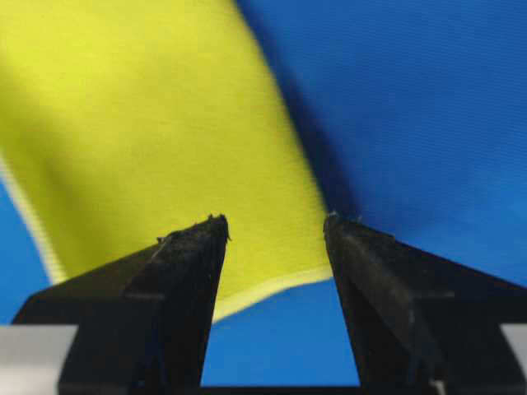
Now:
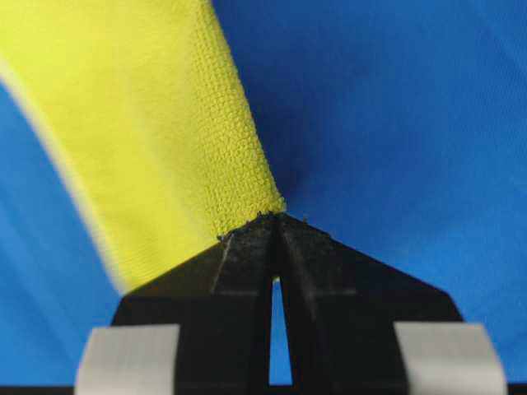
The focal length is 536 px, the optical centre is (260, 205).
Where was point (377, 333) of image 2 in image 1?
on the gripper
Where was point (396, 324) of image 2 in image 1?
on the gripper
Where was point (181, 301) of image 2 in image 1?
on the gripper
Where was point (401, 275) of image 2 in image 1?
on the gripper
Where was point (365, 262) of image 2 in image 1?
on the gripper
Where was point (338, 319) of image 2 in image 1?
on the gripper
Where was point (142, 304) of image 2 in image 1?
on the gripper
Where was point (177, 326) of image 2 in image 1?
on the gripper
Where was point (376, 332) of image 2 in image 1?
on the gripper
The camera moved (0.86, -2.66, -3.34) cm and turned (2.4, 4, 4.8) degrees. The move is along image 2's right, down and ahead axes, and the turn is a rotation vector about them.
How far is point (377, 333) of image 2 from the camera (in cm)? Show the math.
Match in image 1: it moves with the camera, so can't triangulate
Estimated depth ≈ 7.8 cm
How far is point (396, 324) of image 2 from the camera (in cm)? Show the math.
Match in image 1: it moves with the camera, so can't triangulate
Estimated depth ≈ 7.9 cm
